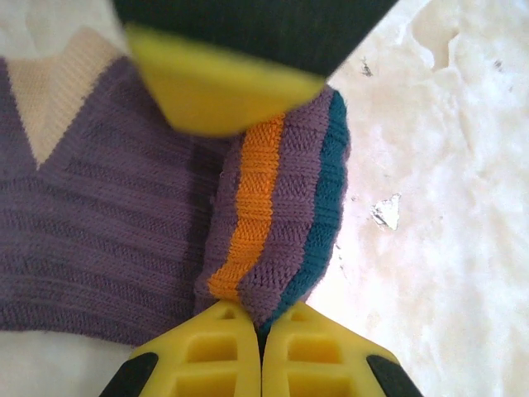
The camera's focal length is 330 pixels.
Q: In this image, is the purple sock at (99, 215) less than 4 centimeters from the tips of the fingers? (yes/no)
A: no
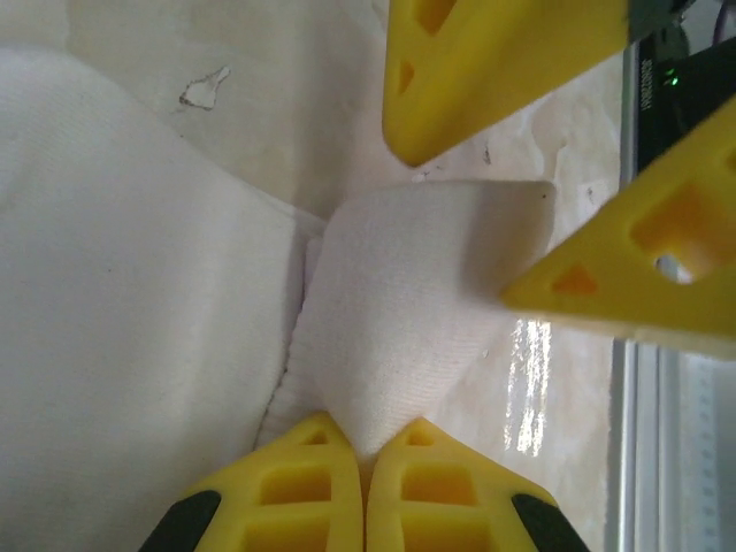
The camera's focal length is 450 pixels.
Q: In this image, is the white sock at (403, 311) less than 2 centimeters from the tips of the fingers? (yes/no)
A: no
